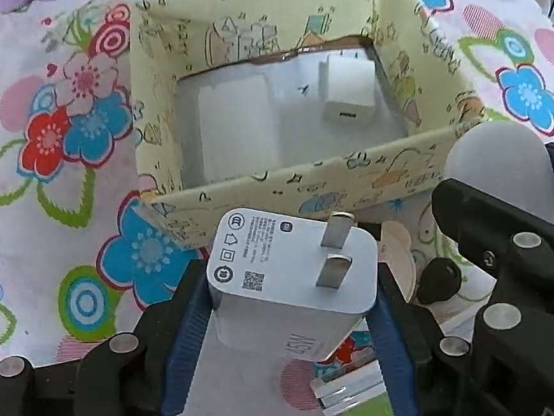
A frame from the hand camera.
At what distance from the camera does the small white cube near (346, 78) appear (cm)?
The distance from the camera to the small white cube near (346, 78) is 29.1 centimeters.
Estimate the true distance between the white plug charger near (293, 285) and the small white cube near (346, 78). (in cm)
The vector from the white plug charger near (293, 285) to the small white cube near (346, 78) has a length of 22.1 centimeters.
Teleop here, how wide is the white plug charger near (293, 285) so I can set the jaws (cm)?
The white plug charger near (293, 285) measures 4.4 centimeters across.
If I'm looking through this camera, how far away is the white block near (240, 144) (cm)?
The camera sees the white block near (240, 144) at a depth of 26.0 centimeters.
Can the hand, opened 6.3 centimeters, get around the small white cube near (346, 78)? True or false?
true
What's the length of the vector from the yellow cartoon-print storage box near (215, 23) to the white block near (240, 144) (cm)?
distance from the yellow cartoon-print storage box near (215, 23) to the white block near (240, 144) is roughly 9.1 centimeters
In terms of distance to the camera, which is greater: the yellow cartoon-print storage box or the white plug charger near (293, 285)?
Of the yellow cartoon-print storage box and the white plug charger near (293, 285), the one with the larger depth is the yellow cartoon-print storage box.
